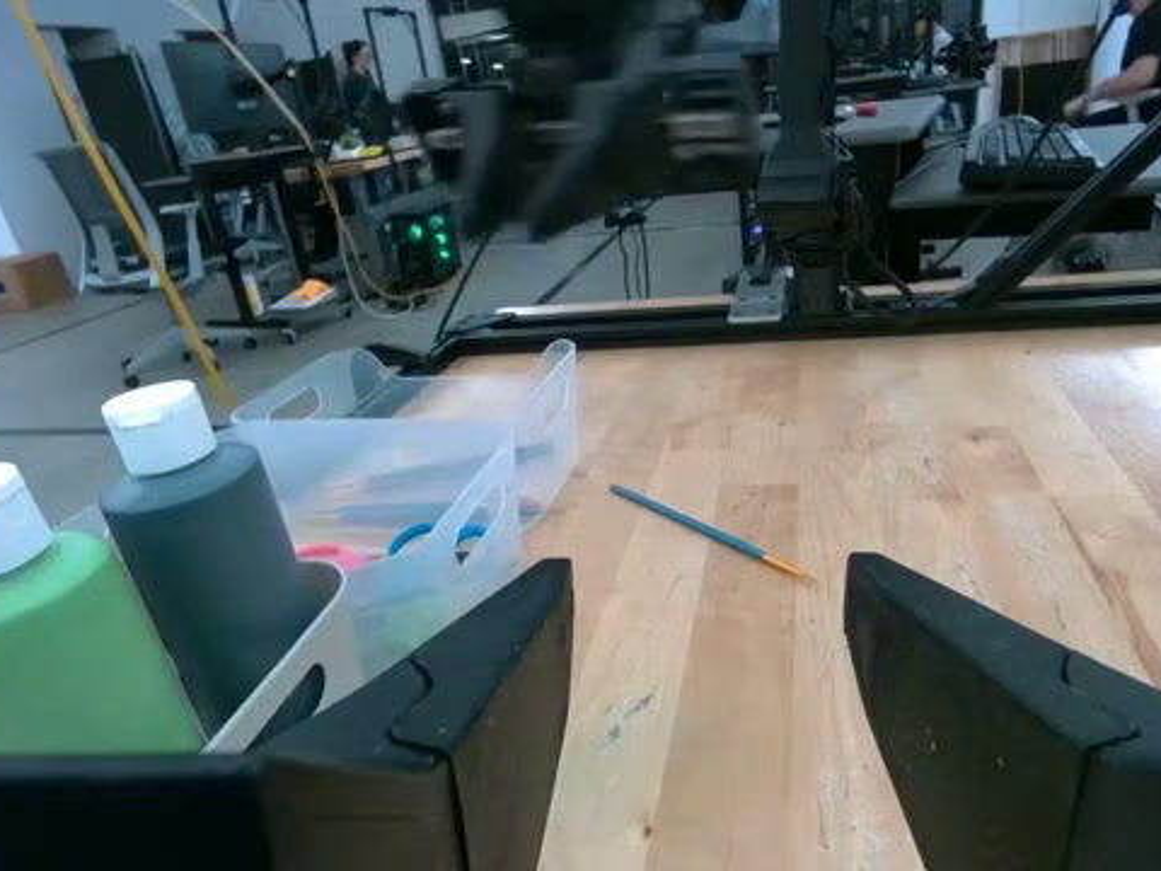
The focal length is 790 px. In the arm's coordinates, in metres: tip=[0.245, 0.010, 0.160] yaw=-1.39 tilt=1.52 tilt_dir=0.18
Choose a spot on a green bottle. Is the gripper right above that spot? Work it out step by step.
Green bottle: pixel (25, 637)
Going straight down, the gripper lands: below the image
Gap right in the image ≈ -0.165 m
Gap up in the image ≈ 0.065 m
Image right, in the arm's axes = (cos(yaw), sin(yaw)) = (cos(-1.39), sin(-1.39)) = (0.180, -0.984)
Image up, in the arm's axes = (-sin(yaw), cos(yaw)) = (0.984, 0.180)
Move = gap right × image right + gap up × image up = -0.165 × (0.180, -0.984) + 0.065 × (0.984, 0.180) = (0.034, 0.174) m
Goal = tip + move = (0.245, 0.010) + (0.034, 0.174) = (0.279, 0.184) m
Length of the move = √(0.034² + 0.174²) = 0.177 m
Lined up (within 0.02 m)? 0.177 ≥ 0.02, so no
